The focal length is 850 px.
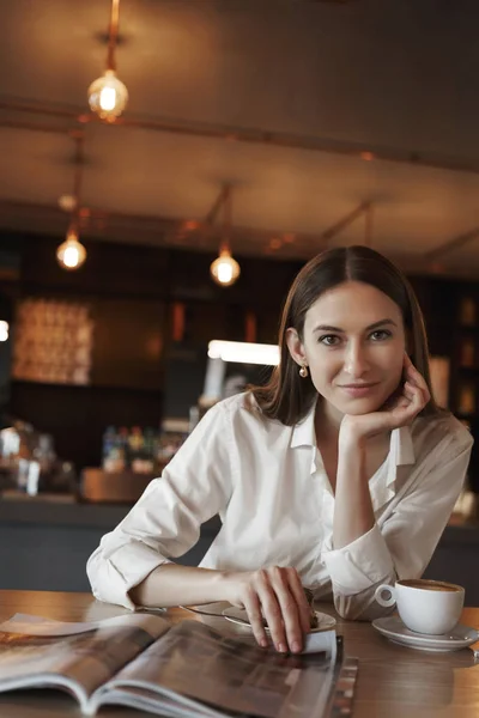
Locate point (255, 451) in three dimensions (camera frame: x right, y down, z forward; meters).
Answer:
(0.03, 0.18, 1.64)

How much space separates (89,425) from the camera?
22.0ft

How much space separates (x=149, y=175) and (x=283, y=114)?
1.37m

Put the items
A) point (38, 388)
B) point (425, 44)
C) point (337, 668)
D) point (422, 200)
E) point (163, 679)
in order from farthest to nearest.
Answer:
point (38, 388)
point (422, 200)
point (425, 44)
point (337, 668)
point (163, 679)

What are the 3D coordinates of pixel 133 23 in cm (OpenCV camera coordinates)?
(-38, -120, 304)

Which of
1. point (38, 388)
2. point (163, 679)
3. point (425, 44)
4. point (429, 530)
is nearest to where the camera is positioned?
point (163, 679)

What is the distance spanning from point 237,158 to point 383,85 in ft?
4.12

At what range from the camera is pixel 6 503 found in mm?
2746

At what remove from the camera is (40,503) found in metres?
2.76

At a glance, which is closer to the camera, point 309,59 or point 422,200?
point 309,59

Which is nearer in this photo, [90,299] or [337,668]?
[337,668]

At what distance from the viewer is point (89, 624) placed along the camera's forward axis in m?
1.02

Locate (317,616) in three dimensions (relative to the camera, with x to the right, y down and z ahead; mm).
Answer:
(110, 361, 1191)

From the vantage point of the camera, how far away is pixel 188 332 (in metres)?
6.80

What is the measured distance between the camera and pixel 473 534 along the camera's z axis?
9.25 ft

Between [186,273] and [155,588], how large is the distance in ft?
18.4

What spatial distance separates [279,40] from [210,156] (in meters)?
1.44

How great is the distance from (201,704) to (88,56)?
9.99ft

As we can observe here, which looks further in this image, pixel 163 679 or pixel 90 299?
pixel 90 299

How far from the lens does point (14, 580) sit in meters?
2.71

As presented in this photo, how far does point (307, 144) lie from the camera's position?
162 inches

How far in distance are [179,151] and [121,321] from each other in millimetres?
2483

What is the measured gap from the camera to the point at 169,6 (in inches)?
115
